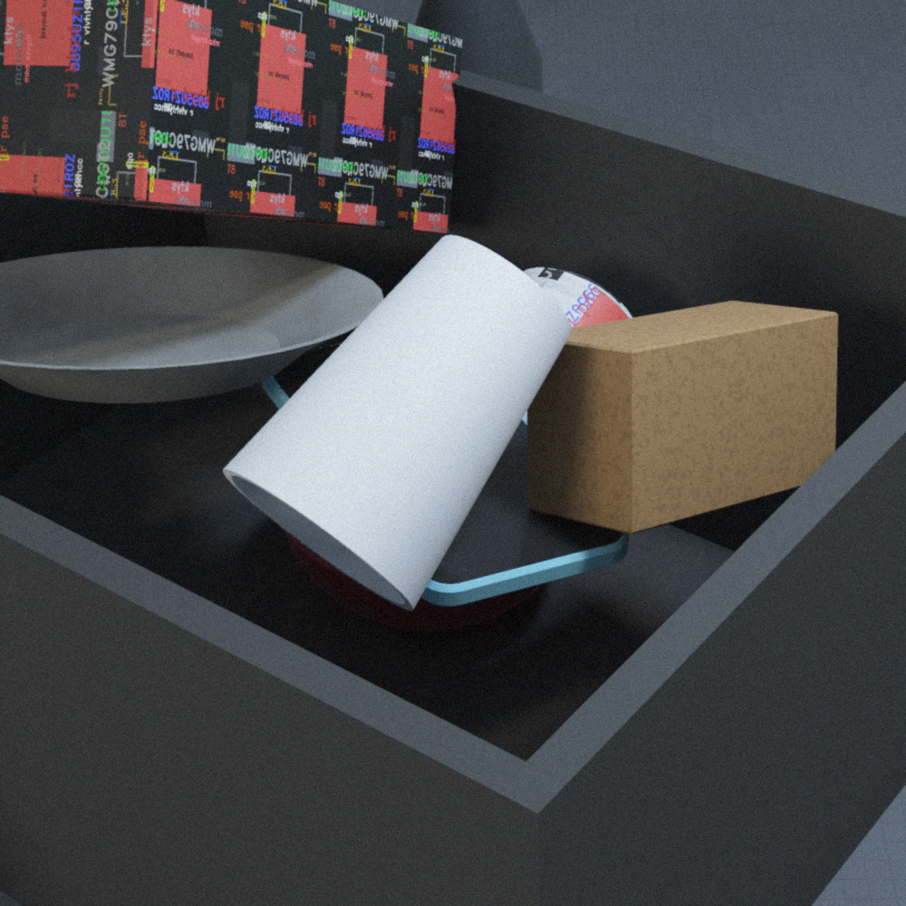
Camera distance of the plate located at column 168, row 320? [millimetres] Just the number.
712
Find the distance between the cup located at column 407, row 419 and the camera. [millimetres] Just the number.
538
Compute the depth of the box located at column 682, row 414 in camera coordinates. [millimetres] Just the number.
584
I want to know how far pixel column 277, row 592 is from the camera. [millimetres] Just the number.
756
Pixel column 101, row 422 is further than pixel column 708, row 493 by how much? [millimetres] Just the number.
258
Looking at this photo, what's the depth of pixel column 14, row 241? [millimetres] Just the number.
782
